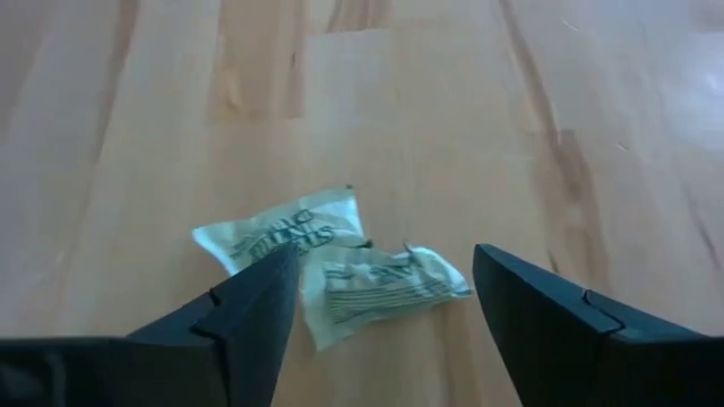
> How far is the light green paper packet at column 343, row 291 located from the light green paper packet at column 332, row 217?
27 millimeters.
